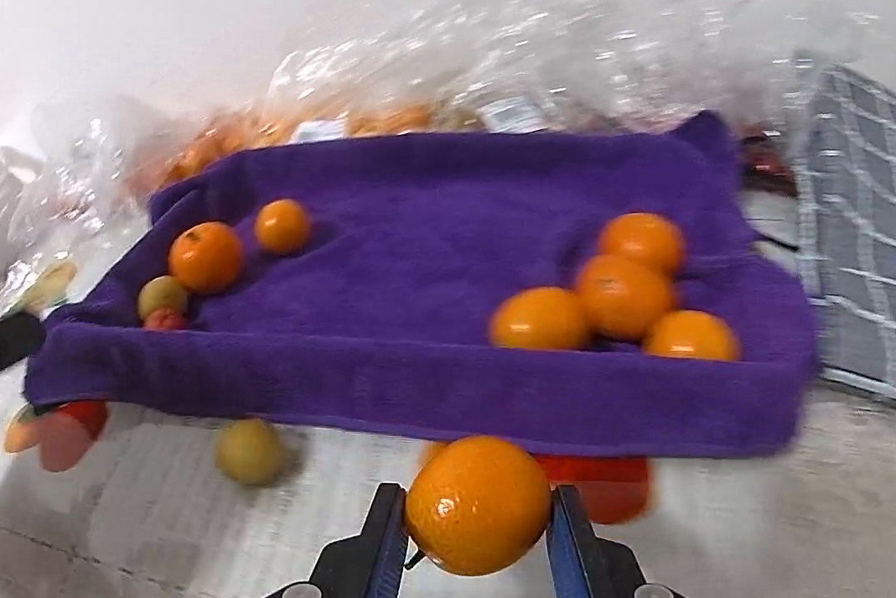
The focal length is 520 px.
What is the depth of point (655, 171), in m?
0.291
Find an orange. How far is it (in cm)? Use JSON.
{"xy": [478, 503], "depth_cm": 10.9}
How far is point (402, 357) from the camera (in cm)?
17.1
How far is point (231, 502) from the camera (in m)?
0.175
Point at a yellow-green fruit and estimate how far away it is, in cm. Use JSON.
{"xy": [250, 455], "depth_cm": 17.3}
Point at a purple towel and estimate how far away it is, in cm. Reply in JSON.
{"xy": [385, 273], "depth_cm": 26.3}
